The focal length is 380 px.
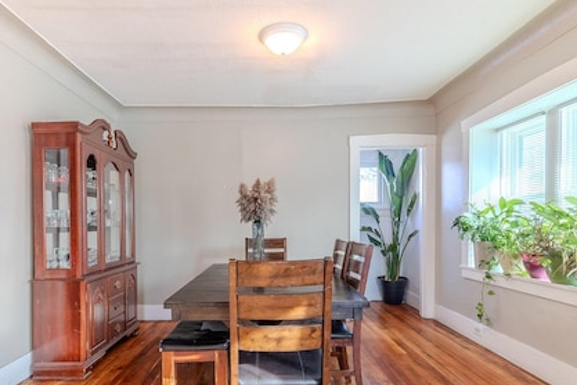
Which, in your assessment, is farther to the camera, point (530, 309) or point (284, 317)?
point (530, 309)

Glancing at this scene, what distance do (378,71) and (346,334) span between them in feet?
7.75

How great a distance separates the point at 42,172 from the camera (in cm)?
268

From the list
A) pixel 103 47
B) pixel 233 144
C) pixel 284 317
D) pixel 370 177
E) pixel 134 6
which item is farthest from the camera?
pixel 370 177

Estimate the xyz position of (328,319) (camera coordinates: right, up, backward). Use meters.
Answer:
(0.17, -0.55, -1.60)

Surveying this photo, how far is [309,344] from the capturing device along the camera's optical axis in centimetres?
161

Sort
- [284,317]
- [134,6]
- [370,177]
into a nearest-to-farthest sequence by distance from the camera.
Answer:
[284,317] < [134,6] < [370,177]

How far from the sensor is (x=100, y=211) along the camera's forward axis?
9.88 ft

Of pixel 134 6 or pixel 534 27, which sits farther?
pixel 534 27

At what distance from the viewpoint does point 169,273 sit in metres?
4.28

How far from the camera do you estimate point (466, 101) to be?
12.8ft

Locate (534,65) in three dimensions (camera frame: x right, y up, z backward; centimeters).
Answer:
(176, 89, -299)

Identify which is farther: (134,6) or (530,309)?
(530,309)

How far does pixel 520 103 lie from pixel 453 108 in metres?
1.10

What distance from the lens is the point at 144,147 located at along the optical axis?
438 cm

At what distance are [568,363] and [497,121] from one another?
6.55ft

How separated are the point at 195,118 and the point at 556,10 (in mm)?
3317

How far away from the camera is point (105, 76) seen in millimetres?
3447

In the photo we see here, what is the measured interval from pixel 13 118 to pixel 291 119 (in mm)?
2814

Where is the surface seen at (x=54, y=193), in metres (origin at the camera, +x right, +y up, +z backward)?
(-1.81, -0.01, -2.75)

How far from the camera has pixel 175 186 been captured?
4364mm

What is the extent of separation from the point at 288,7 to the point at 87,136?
1.74 m

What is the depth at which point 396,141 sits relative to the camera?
4514 millimetres
